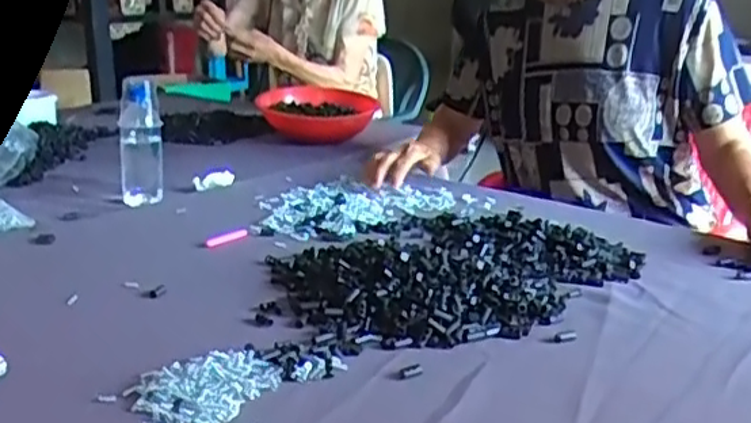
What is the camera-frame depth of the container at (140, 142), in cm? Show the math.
Opposite edges: (140, 77), (140, 206)
Real size parallel to the image plane ≈ 18.9 cm
Size in the image = 206 - 77 = 129 px
Focal length ≈ 770 px
Depth = focal length × real size / size in the image = 770 × 18.9 / 129 = 112.8 cm
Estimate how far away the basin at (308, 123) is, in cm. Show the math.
Opposite edges: (254, 102), (373, 119)
Real size parallel to the image plane ≈ 24.5 cm
Size in the image = √((373 - 254)² + (119 - 102)²) = 120 px
Depth = focal length × real size / size in the image = 770 × 24.5 / 120 = 157.2 cm
